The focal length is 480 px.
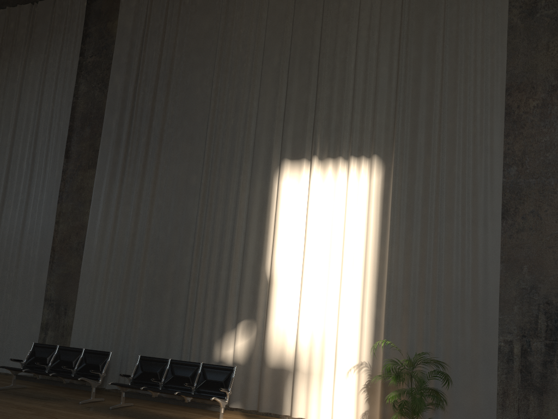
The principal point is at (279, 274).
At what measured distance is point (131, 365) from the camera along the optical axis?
896 cm

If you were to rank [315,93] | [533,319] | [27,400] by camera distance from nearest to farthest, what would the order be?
[533,319], [27,400], [315,93]

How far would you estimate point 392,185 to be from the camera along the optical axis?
301 inches

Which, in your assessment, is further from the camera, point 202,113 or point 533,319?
point 202,113

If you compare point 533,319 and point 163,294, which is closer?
point 533,319

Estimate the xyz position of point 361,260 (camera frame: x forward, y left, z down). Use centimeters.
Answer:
(776, -133, -22)

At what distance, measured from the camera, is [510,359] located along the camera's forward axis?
6.92 metres

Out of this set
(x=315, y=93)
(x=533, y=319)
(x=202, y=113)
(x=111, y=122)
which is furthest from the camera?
(x=111, y=122)

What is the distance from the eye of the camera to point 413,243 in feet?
24.4

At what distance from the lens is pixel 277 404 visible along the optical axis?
7.86m

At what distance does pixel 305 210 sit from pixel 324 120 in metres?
1.63

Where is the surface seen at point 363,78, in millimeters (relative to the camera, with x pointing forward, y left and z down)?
(8178, -1447, -3344)

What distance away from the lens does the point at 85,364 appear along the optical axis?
8.37m

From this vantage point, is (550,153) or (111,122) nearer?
(550,153)

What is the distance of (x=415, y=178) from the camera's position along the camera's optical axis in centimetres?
761

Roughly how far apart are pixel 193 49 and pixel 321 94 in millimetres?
3029

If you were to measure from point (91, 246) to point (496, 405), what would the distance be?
7.89 m

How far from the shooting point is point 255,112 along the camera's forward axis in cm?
889

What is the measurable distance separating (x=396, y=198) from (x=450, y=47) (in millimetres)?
2592

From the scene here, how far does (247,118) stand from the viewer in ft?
28.9

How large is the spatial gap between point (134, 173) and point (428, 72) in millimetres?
5799

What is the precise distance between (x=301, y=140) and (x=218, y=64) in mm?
2438

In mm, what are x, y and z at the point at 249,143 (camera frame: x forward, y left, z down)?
(8804, 546, -2398)
